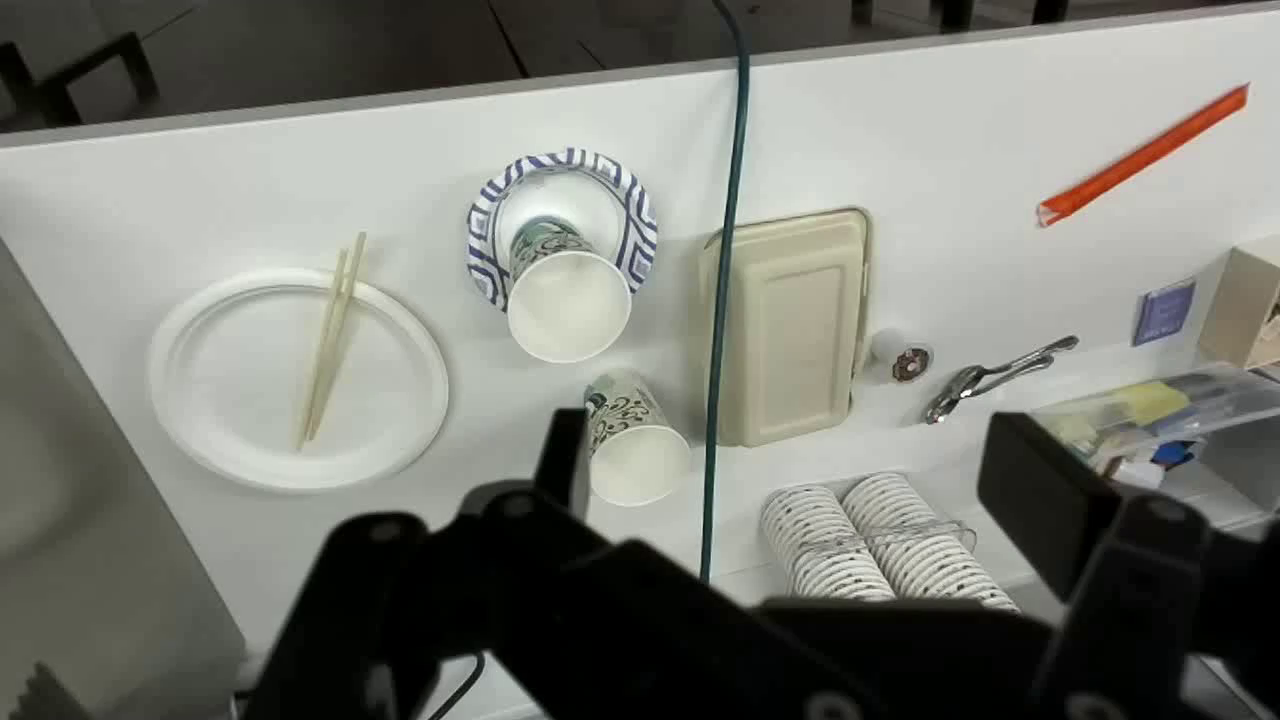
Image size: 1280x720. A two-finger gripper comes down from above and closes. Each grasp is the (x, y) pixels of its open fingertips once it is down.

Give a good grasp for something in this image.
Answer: [[587, 434], [678, 408]]

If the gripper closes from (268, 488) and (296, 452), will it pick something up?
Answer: Yes

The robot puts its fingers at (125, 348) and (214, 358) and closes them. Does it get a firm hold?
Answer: Yes

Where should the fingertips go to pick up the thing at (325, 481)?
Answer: [[132, 347], [205, 362]]

